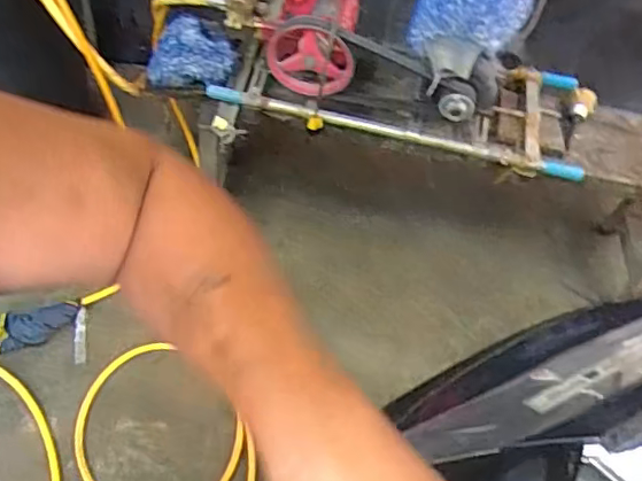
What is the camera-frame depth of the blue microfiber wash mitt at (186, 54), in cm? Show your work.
Edge pixels: (149, 59), (237, 58)
True size across the line of sight ≈ 19.6 cm
Size in pixels = √((237 - 149)² + (59 - 58)²) = 88 px
Focal length ≈ 650 px
Depth = focal length · true size / size in pixels = 650 · 19.6 / 88 = 144.8 cm
